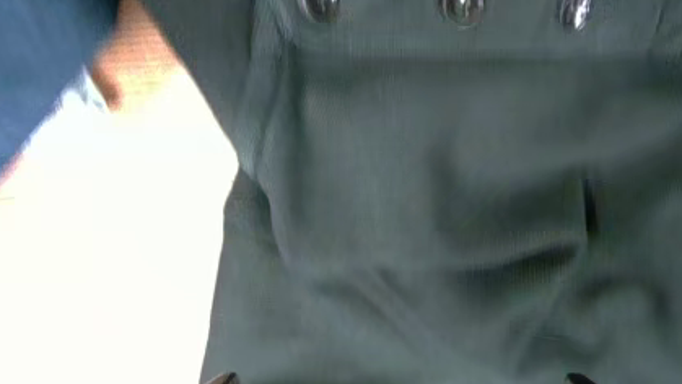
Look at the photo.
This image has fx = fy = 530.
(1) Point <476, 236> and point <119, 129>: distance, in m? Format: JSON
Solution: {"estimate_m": 0.134}
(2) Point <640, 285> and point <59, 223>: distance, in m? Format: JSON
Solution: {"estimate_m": 0.230}
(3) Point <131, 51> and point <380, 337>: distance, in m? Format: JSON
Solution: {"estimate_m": 0.140}
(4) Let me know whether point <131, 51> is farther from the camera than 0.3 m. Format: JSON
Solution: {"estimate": false}
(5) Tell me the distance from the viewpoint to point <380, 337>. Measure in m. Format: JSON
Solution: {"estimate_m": 0.215}
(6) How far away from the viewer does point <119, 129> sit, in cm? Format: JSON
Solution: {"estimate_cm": 19.8}
